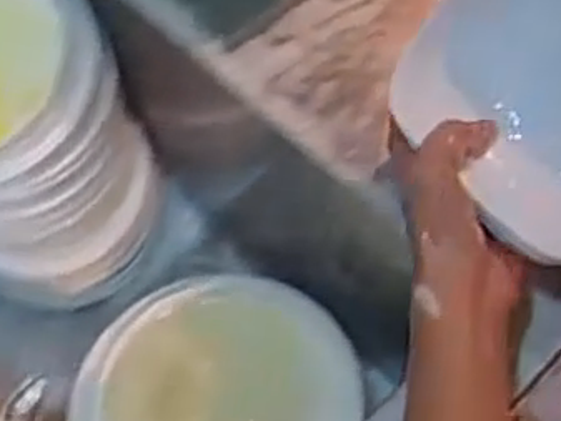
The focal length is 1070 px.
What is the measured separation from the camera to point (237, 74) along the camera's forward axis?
775 mm

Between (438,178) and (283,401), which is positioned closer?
(438,178)

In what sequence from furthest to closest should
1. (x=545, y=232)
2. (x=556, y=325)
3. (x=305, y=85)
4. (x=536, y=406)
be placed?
(x=305, y=85)
(x=556, y=325)
(x=536, y=406)
(x=545, y=232)

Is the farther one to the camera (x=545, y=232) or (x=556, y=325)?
(x=556, y=325)

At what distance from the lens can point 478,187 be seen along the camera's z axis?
0.570 metres

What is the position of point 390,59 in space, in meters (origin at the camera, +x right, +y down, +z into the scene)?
(0.078, -0.108, 0.762)

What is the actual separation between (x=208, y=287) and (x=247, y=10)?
247 millimetres

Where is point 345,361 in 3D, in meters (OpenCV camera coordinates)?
(0.055, 0.129, 0.907)

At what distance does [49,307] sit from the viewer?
1.062 meters

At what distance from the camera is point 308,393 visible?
877mm

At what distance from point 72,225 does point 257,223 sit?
0.589ft

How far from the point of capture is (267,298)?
3.082 ft

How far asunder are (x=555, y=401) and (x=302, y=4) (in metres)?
0.343

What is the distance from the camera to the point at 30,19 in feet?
2.747

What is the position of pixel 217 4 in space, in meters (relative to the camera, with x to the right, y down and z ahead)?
(-0.047, -0.154, 0.807)

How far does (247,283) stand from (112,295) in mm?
195

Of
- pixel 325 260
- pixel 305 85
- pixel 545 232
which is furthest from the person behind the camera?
pixel 325 260

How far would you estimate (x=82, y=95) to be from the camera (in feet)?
2.759

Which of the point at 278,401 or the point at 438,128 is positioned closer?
the point at 438,128

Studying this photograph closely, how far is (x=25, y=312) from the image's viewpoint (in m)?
1.061

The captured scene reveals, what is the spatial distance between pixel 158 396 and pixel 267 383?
88mm

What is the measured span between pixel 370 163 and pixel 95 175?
27.7cm

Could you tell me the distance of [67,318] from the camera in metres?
1.063
